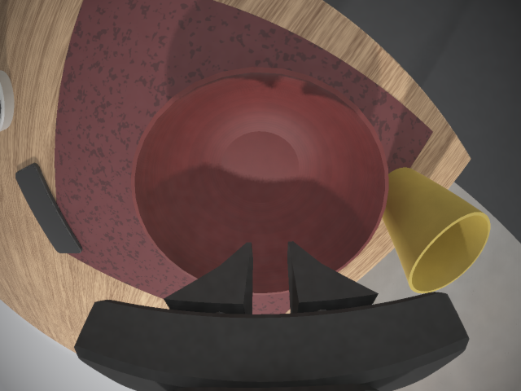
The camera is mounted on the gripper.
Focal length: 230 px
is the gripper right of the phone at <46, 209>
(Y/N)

Y.

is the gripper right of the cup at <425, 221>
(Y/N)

N.

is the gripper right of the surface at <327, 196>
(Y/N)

N.

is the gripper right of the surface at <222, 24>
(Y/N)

Y.

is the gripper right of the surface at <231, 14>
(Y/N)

Y.

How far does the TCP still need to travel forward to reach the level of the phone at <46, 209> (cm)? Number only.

10.0

